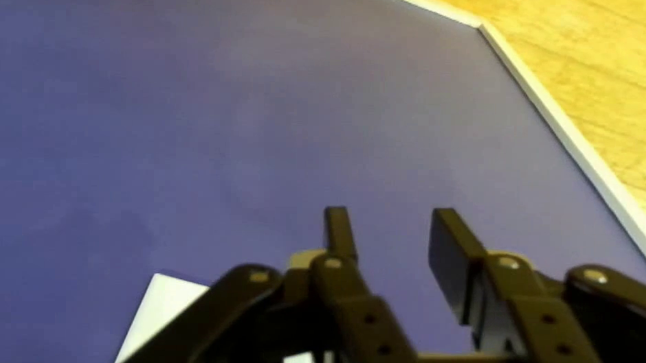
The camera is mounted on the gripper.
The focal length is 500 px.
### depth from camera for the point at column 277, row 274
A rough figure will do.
5 in

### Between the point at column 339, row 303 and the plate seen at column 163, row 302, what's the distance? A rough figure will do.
8 in

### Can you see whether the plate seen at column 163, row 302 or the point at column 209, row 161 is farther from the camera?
The point at column 209, row 161

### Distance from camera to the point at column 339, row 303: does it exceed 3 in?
Yes

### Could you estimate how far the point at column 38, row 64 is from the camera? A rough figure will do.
17 in

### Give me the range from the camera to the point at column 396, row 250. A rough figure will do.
16 in

